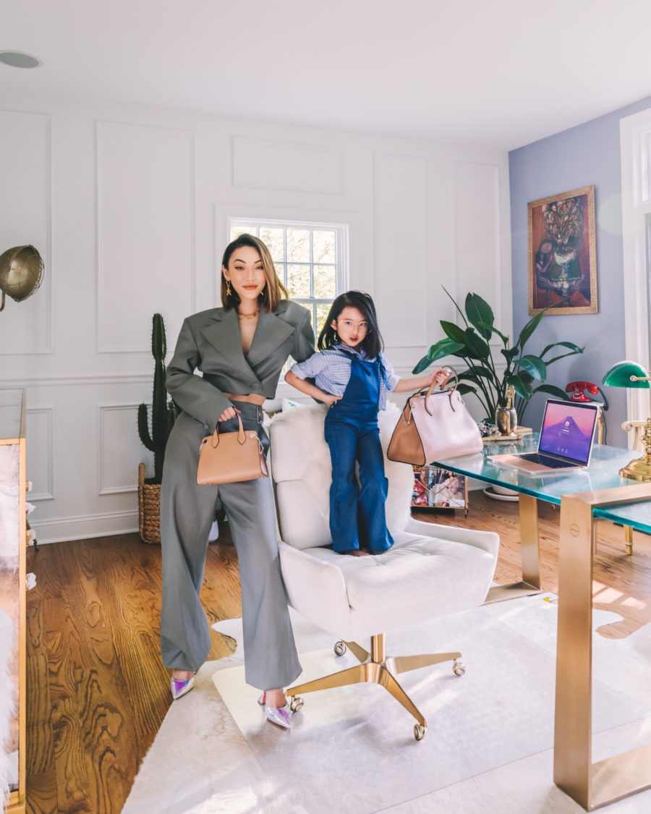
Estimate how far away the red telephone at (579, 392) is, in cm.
441.0
